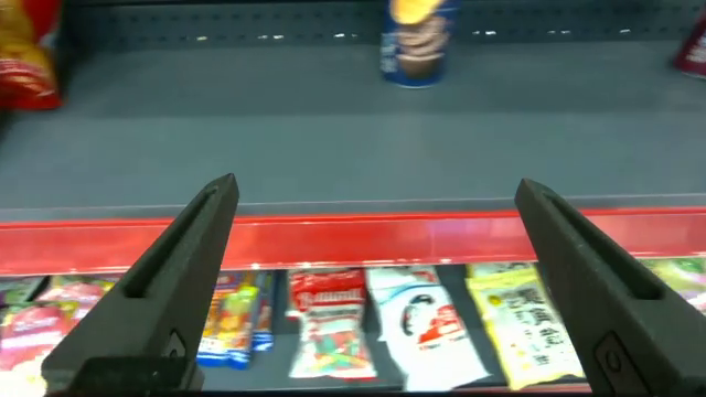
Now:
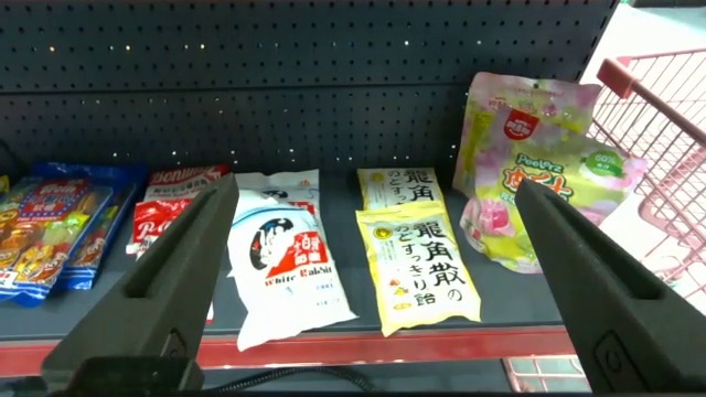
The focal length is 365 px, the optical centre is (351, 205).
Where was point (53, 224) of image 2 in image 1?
[230, 295]
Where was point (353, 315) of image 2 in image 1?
[487, 374]
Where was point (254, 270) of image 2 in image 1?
[405, 337]
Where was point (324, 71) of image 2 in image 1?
hidden
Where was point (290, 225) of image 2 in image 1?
[432, 300]
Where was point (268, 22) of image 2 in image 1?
hidden
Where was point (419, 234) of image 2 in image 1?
[524, 301]
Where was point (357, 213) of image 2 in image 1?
[468, 280]
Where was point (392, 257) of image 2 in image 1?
[507, 322]
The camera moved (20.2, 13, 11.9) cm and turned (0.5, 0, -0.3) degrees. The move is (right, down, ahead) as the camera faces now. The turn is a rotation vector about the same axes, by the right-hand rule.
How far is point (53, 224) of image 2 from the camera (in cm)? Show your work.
Match in image 1: (230, 295)
Lens distortion: small
With the camera's turn undone = (230, 295) rotated by (-0.5, 0, 0.3) degrees = (229, 298)
Disparity in x = 229 - 53 = 176 px
Pixels from centre = 229 - 351 = -122 px
Depth = (focal length * move right - pixels from centre * move ahead) / disparity = (365 * 20.2 - (-122) * 11.9) / 176 = (7373 - (-1451.8)) / 176 = 8824.8 / 176 = 50.1 cm
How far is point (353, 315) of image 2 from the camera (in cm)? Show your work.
Match in image 1: (487, 374)
Lens distortion: small
With the camera's turn undone = (487, 374) rotated by (-0.5, 0, 0.3) degrees = (487, 379)
Disparity in x = 487 - 353 = 134 px
Pixels from centre = 487 - 351 = 136 px
Depth = (focal length * move right - pixels from centre * move ahead) / disparity = (365 * 20.2 - 136 * 11.9) / 134 = (7373 - 1618.4) / 134 = 5754.6 / 134 = 42.9 cm
